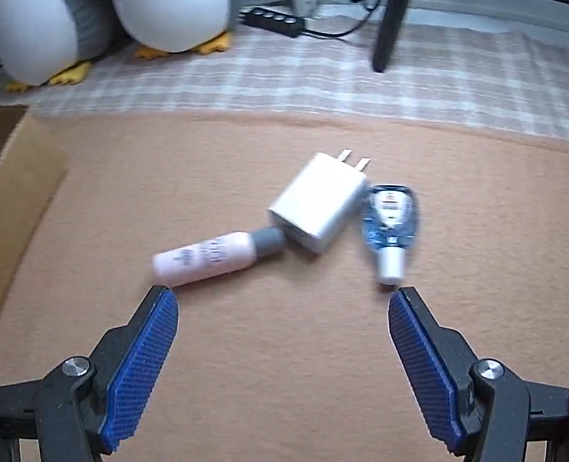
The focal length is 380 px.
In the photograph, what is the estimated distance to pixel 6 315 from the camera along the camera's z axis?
0.718 feet

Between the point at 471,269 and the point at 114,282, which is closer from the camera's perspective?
the point at 471,269

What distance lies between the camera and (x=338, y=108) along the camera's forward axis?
0.27 meters

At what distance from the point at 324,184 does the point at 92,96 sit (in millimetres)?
273

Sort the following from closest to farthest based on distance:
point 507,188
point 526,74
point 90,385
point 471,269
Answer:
point 90,385 < point 471,269 < point 507,188 < point 526,74

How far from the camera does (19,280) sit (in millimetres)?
232

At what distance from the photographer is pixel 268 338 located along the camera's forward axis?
19.5 cm

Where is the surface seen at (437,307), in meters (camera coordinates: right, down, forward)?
(0.081, 0.042, 0.188)

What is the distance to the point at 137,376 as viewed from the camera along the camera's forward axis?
82 millimetres

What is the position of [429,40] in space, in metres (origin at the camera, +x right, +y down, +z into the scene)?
(0.137, -0.175, 0.303)

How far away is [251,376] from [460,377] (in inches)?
5.20

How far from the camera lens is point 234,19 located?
325 millimetres

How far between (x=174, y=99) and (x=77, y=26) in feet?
0.53

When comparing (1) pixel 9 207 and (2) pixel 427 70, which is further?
(2) pixel 427 70

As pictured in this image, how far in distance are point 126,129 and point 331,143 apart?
173 millimetres

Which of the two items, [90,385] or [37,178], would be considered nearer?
[90,385]

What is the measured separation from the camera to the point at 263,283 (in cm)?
21.0

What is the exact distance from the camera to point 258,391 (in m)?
0.18

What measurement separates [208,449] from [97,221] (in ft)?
0.56

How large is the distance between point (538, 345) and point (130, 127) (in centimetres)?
33.2

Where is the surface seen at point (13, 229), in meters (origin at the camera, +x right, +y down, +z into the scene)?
(-0.196, 0.004, 0.224)

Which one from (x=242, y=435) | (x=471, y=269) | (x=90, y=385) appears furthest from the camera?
(x=471, y=269)

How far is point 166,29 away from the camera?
0.981 ft
